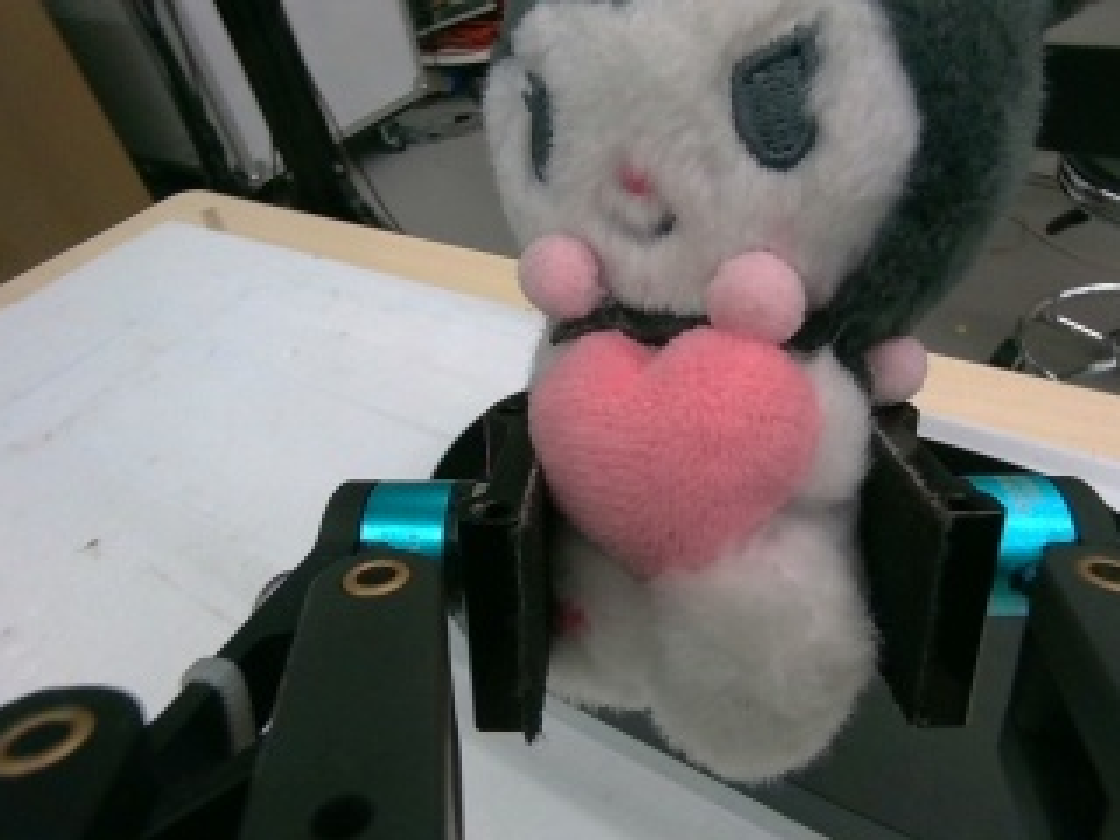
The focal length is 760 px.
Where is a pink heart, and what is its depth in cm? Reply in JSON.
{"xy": [673, 428], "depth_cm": 7.6}
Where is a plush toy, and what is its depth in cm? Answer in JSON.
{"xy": [761, 148], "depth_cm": 7.5}
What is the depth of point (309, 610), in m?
0.063
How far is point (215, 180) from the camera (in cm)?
123.9
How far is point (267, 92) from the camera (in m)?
1.331
